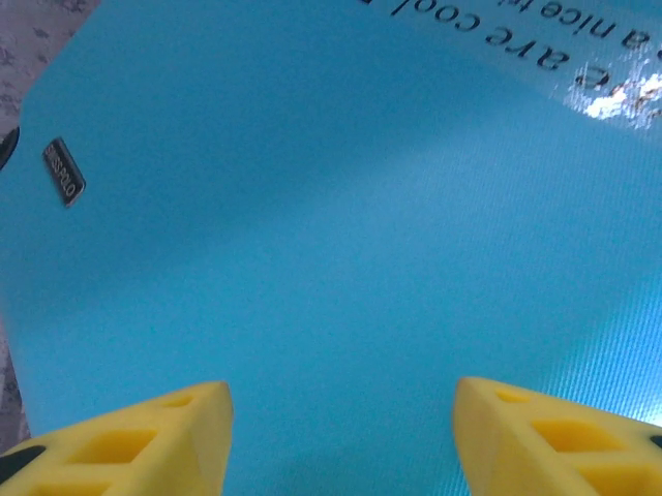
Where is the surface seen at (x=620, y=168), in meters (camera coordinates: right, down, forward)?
(0.072, -0.020, 0.101)

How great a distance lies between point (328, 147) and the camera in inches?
5.45

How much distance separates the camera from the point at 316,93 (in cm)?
14.8

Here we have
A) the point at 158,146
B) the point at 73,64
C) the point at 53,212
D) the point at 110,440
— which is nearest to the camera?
the point at 110,440

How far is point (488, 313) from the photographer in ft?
0.340

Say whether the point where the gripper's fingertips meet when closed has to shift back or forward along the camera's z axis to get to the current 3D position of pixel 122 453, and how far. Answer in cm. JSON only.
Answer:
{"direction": "back", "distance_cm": 2.1}

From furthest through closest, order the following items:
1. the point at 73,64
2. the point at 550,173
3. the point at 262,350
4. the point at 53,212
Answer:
the point at 73,64, the point at 53,212, the point at 262,350, the point at 550,173

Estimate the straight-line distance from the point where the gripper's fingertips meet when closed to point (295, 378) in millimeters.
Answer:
31

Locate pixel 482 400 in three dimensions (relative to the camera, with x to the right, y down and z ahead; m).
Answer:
(0.028, 0.029, 0.077)

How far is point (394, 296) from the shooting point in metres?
0.115

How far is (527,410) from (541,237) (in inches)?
1.93

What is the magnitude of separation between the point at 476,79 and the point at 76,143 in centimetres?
19.9

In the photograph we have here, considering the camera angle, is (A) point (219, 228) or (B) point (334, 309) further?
(A) point (219, 228)

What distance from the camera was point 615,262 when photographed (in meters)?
0.096

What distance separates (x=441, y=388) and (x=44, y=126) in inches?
9.95

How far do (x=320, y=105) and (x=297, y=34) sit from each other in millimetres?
38

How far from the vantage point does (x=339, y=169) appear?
13.4cm

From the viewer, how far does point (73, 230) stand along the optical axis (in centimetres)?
18.8

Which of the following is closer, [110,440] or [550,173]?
[110,440]

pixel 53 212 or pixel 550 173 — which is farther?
pixel 53 212

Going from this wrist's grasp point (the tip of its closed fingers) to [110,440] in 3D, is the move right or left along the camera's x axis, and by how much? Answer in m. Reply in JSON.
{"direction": "left", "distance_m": 0.041}

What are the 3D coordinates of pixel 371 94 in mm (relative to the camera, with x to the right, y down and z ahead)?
(12, -52, 137)

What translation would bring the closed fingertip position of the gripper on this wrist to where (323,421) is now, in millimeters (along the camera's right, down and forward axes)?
(-5, 13, 20)

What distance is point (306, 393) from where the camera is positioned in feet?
0.386

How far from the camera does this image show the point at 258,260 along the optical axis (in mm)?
138

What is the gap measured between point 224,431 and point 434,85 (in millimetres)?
114

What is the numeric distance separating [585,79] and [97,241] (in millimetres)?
192
